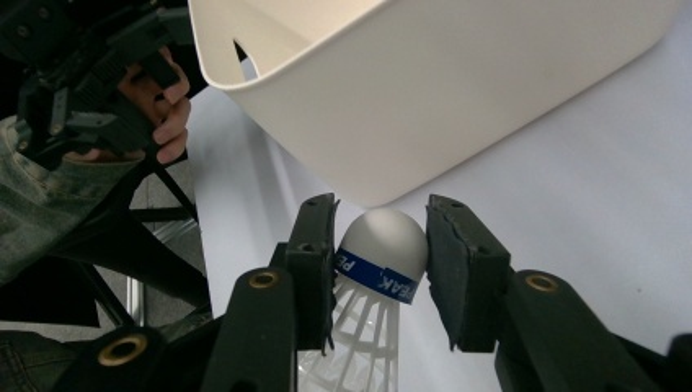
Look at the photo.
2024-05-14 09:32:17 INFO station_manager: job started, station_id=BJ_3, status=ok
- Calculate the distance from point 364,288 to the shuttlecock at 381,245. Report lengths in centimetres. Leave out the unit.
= 1.2
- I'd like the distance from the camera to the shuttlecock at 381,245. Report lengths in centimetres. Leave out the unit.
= 8.8
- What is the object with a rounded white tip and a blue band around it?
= A shuttlecock
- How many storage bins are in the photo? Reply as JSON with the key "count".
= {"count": 1}
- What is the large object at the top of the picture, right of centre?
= It is a cream-coloured plastic bin.
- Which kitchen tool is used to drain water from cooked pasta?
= A colander
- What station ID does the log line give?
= BJ_3
